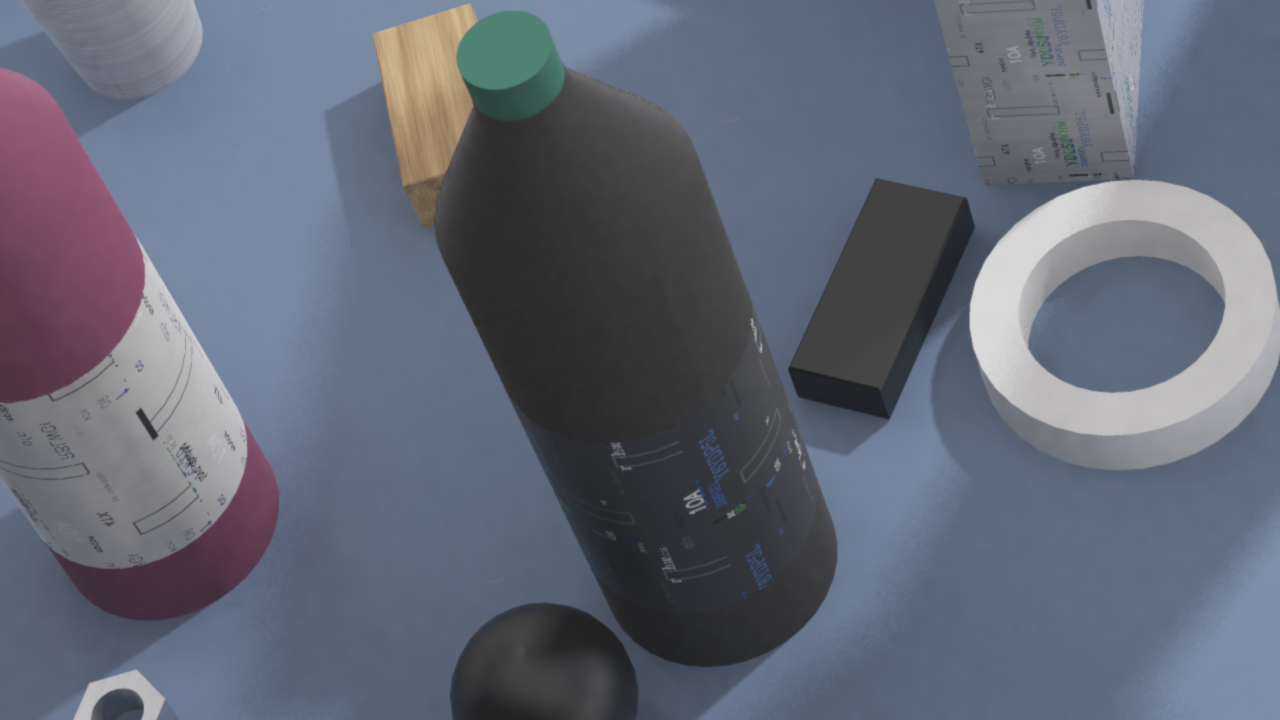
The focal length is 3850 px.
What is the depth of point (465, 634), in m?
1.424
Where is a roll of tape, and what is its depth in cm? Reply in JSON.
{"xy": [1155, 410], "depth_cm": 138.0}
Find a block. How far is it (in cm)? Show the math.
Pixel: (882, 298)
Endpoints: (834, 405), (929, 190)
Size in the image = √((929 - 834)² + (405 - 190)²) = 235 px
Actual size ≈ 9.3 cm
Distance = focal length · actual size / size in the image = 3850 · 9.3 / 235 = 152.4 cm
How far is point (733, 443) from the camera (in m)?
1.290
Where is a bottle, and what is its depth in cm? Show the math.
Pixel: (631, 352)
Endpoints: (501, 381), (747, 290)
Size in the image = √((747 - 501)² + (381 - 290)²) = 262 px
Actual size ≈ 8.7 cm
Distance = focal length · actual size / size in the image = 3850 · 8.7 / 262 = 127.8 cm
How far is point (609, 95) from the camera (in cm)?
120.0
